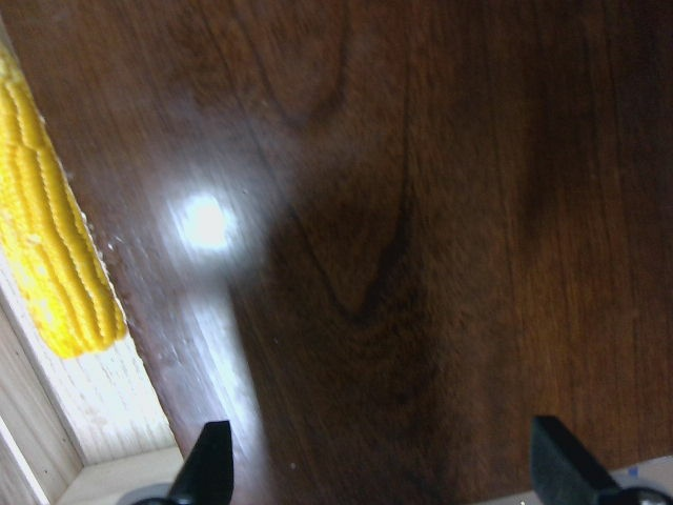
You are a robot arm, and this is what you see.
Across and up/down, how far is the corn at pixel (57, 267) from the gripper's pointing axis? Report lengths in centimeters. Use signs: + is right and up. (-16.6, 3.8)
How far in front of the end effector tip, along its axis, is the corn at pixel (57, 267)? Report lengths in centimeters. 10.7
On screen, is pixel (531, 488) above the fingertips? no
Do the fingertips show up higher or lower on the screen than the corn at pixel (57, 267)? lower
